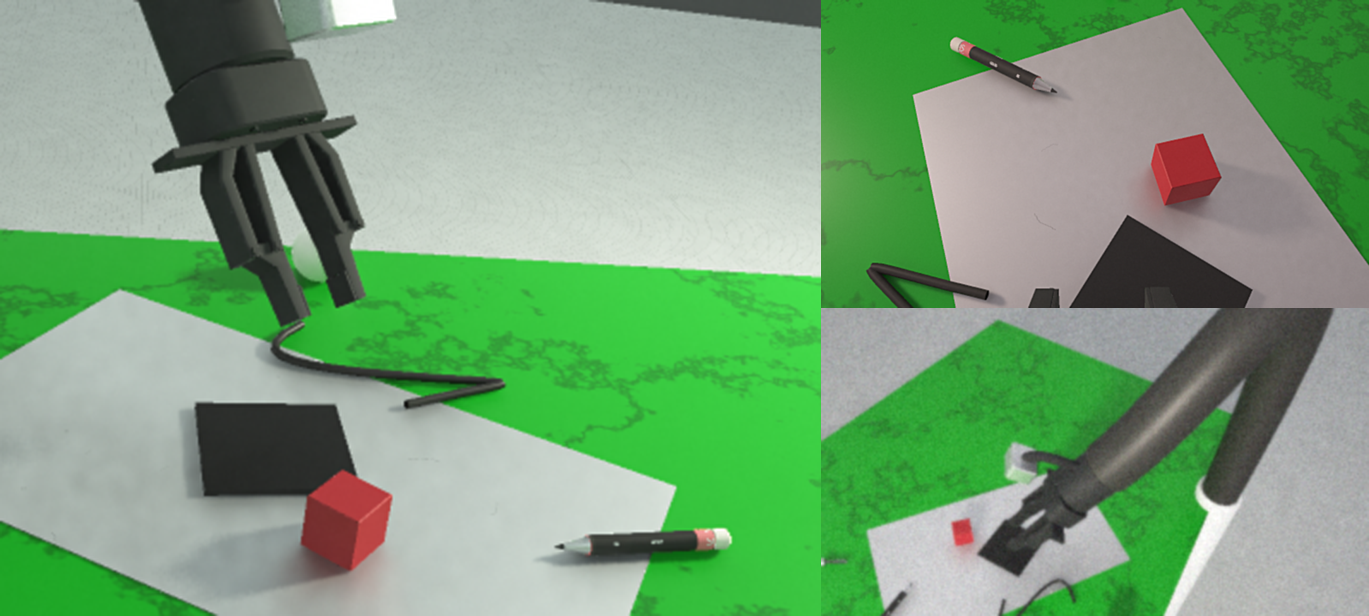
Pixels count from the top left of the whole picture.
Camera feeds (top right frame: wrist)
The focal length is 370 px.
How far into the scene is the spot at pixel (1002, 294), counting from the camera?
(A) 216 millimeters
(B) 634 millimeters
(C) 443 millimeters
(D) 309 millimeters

(A)

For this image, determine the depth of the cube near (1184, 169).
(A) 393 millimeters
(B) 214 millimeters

(B)

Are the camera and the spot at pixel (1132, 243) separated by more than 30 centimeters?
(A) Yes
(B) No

(B)

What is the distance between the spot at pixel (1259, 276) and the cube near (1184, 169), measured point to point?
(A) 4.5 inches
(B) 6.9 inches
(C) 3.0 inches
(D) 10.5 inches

(C)

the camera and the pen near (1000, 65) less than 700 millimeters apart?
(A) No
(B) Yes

(B)

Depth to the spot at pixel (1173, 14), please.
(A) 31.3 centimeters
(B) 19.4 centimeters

(A)

